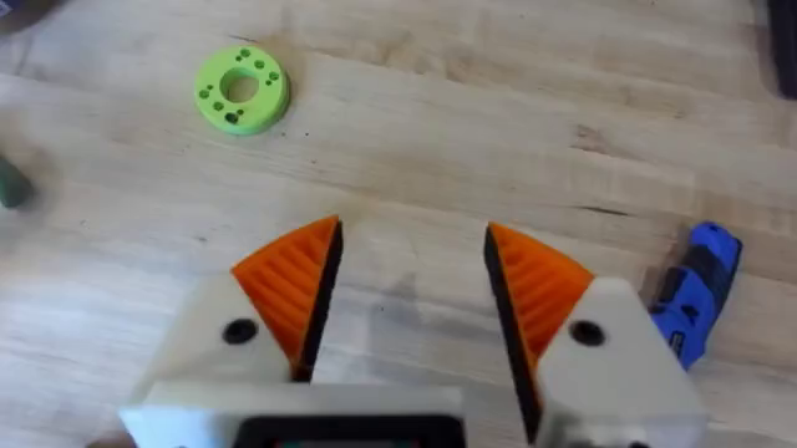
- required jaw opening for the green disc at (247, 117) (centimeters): 9.2
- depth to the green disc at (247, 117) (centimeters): 43.7
